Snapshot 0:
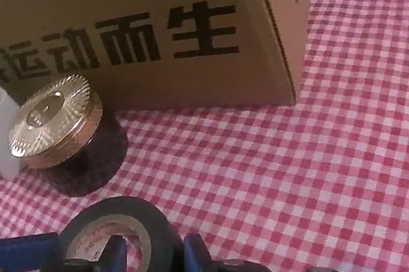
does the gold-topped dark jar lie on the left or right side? left
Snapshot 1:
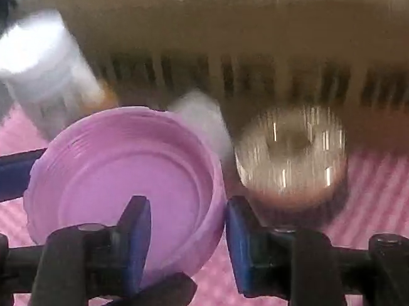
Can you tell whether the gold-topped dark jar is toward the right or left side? right
